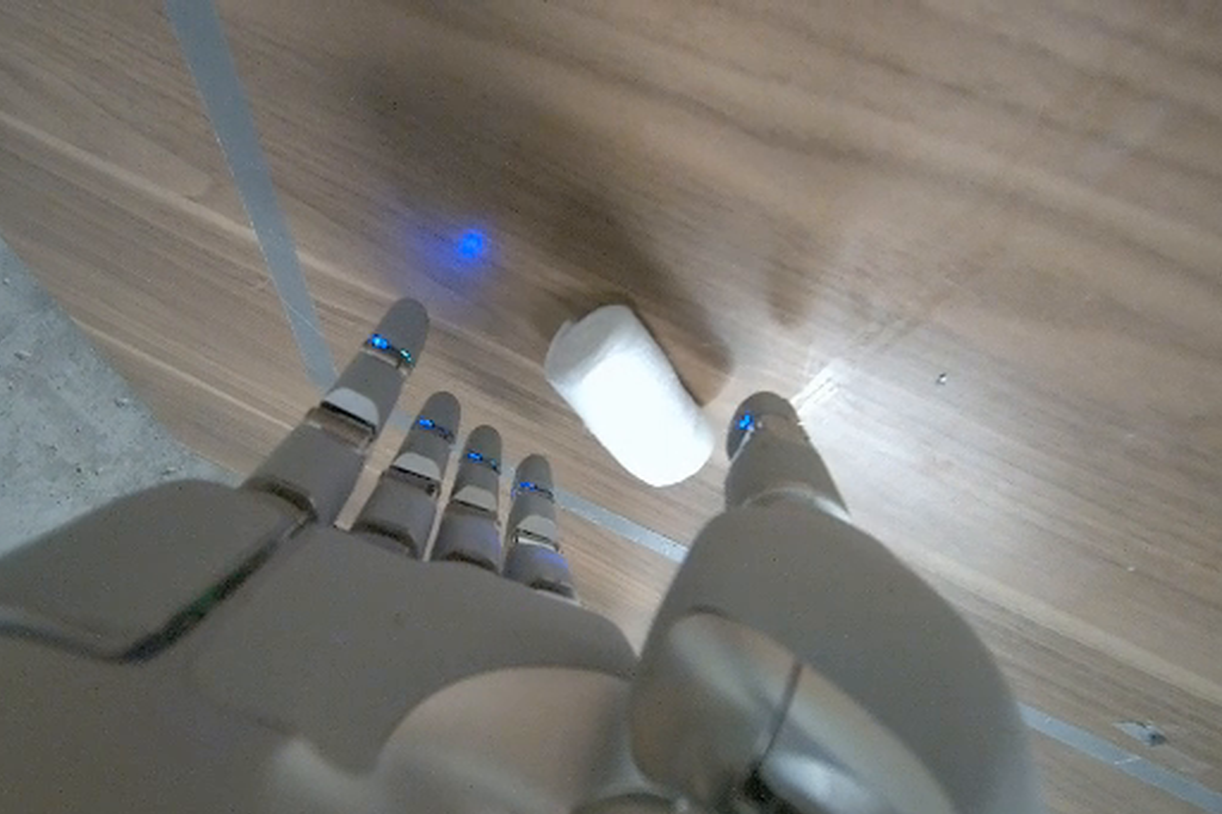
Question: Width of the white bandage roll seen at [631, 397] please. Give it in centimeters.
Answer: 3.1

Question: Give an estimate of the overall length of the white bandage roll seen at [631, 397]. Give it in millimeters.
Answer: 61

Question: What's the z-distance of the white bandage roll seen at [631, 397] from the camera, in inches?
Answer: 6.4

